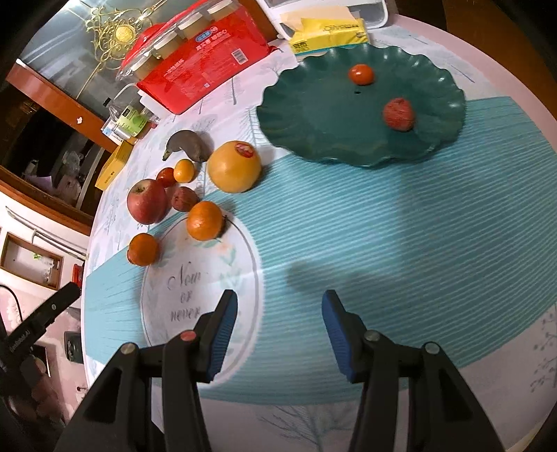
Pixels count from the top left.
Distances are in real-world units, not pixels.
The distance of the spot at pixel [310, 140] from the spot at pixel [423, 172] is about 108 millimeters.
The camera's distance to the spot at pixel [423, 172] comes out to 140 millimeters.
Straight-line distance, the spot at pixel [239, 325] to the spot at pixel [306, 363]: 66 millimeters.
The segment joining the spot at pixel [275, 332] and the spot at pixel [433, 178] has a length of 178 millimeters.
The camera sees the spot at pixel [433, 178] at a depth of 135 millimeters.
